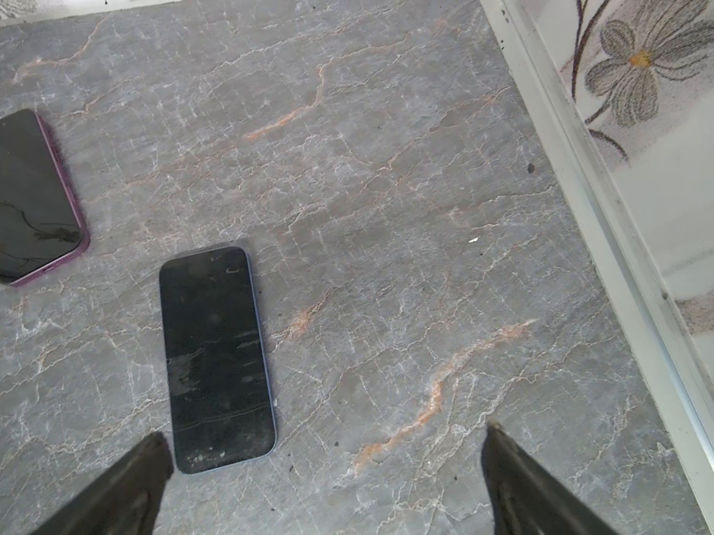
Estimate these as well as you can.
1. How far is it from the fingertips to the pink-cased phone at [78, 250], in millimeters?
About 264 millimetres.
